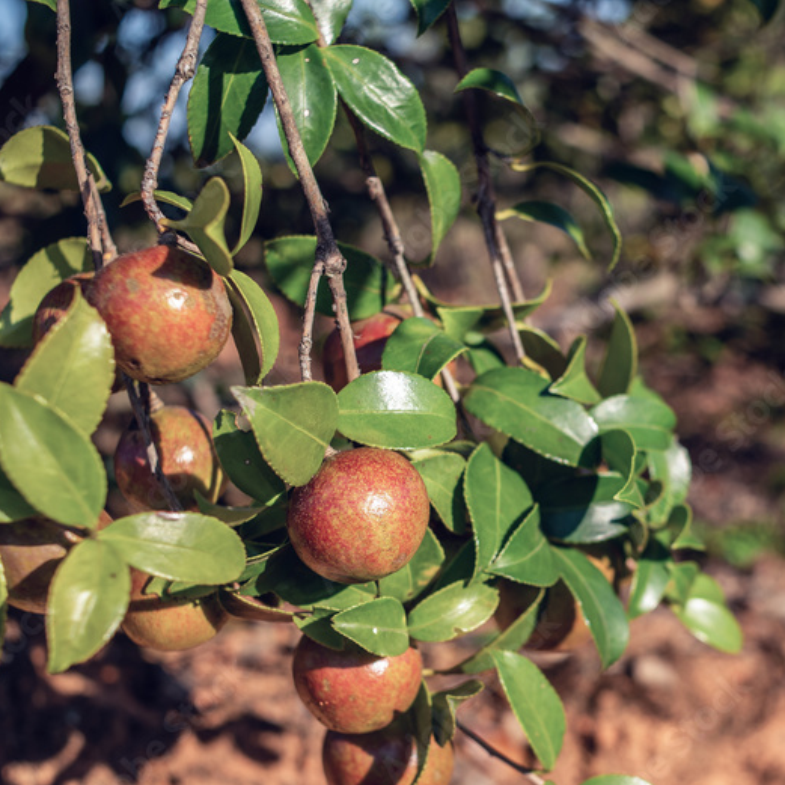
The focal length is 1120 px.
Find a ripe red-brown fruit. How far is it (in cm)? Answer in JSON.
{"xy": [161, 312], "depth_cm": 29.6}
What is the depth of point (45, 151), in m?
0.335
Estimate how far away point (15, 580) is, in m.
0.304
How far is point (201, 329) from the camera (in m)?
0.305
